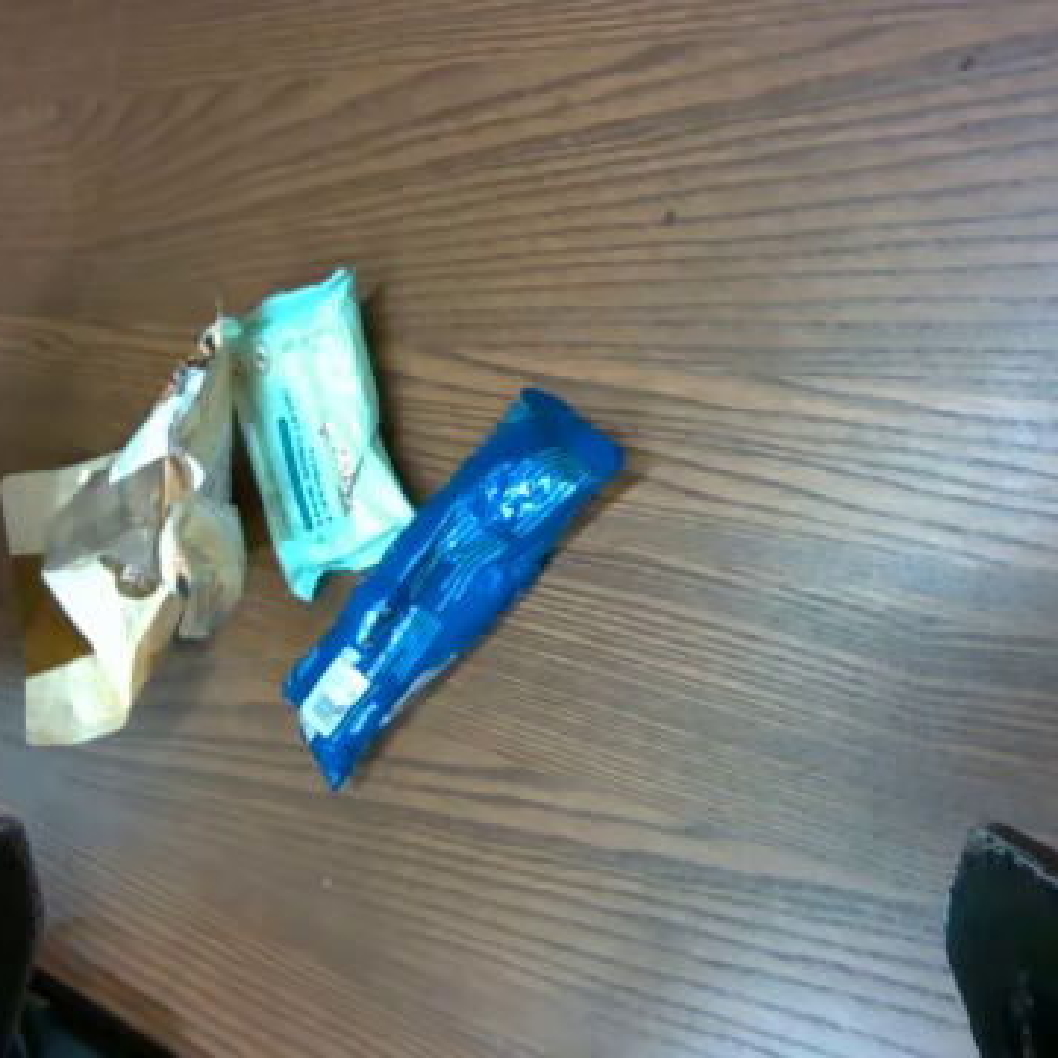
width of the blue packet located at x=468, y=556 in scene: 4.7 cm
